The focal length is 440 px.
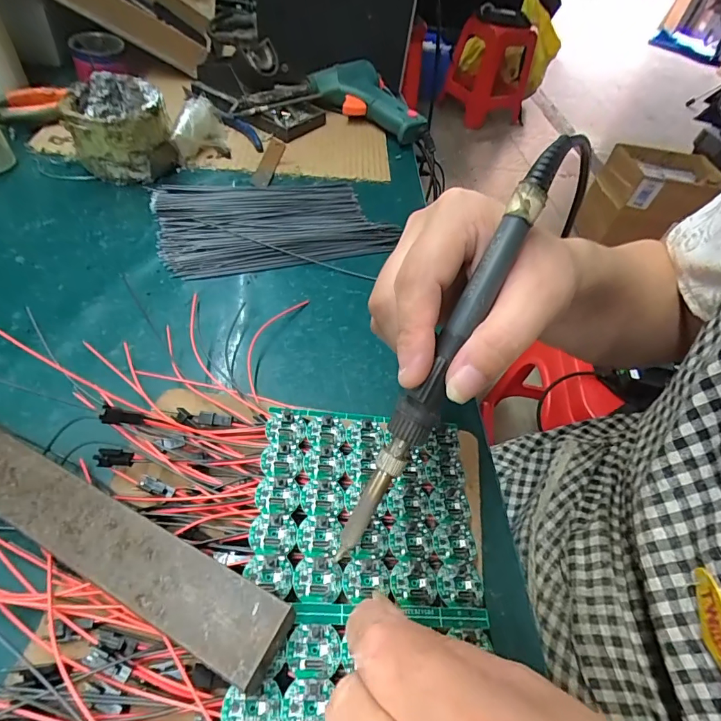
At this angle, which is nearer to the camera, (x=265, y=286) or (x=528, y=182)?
(x=528, y=182)

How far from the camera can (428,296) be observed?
17.5 centimetres

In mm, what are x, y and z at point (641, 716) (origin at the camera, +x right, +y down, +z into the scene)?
(141, 178, 218)

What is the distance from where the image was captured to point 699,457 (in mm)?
199

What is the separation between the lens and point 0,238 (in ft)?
1.161

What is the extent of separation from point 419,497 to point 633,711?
0.491ft

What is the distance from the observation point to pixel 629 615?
240 mm

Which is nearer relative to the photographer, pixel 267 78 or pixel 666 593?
pixel 666 593

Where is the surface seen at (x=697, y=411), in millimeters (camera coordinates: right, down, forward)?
(154, 23, 199)

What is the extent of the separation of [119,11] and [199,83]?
157 millimetres

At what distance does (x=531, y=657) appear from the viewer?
19.7cm

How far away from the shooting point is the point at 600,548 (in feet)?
0.866

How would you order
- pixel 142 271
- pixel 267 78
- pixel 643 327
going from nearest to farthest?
pixel 643 327 → pixel 142 271 → pixel 267 78

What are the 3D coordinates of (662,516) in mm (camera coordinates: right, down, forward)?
(144, 74, 208)

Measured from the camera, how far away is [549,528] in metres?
0.301

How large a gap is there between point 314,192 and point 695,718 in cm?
43.9

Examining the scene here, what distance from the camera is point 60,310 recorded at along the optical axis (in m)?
0.312

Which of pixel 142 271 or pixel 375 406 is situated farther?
pixel 142 271

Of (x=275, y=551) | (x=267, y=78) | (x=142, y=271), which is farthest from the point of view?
(x=267, y=78)

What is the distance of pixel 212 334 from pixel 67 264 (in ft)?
0.459

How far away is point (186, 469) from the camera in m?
0.226

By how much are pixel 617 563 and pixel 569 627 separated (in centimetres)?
4.9

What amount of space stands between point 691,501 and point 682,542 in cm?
1.9
